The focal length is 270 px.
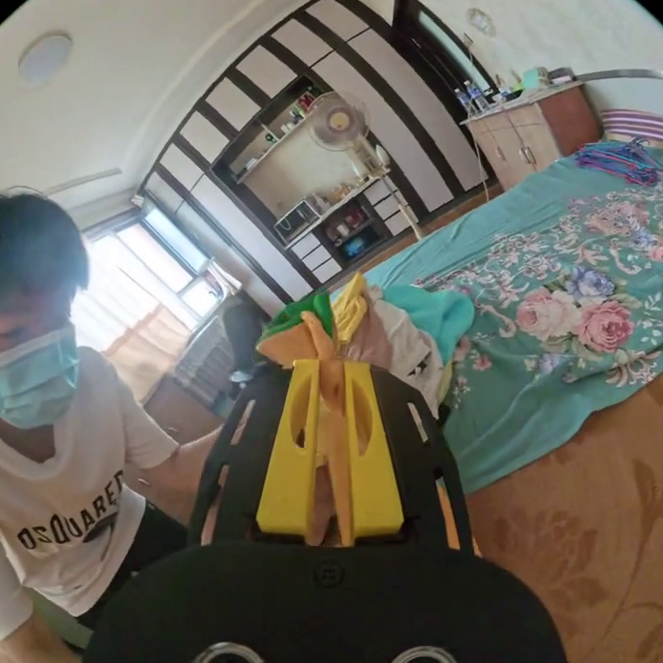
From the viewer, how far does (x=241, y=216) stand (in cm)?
374.6

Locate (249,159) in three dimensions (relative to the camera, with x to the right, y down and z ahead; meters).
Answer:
(-1.218, -2.649, 3.543)

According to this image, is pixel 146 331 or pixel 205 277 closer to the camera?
pixel 146 331

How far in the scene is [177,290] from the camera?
3812mm

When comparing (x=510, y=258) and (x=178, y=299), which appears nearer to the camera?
(x=510, y=258)

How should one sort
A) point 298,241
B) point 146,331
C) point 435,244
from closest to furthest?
point 435,244 → point 146,331 → point 298,241

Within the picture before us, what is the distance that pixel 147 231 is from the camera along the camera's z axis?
3719mm

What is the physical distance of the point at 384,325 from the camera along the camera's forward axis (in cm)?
66.5

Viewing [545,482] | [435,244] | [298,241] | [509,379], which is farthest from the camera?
[298,241]

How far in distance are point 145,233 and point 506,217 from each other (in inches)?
189.80

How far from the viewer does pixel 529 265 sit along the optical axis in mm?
683

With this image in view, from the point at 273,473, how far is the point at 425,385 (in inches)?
21.08

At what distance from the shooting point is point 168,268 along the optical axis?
383.9 centimetres

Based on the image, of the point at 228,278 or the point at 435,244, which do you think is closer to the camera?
the point at 435,244

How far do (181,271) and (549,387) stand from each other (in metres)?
4.810

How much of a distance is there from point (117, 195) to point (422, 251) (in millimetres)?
4635

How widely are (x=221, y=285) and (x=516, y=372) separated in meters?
4.401

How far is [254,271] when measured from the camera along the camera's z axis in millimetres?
4235

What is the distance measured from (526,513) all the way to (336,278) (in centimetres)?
382.1

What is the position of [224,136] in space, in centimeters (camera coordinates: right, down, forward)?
(-147.0, -280.4, 308.8)

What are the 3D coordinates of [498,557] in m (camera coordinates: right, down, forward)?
(0.265, 0.336, 0.265)

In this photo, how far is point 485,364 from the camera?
0.559 m

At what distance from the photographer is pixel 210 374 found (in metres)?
2.783
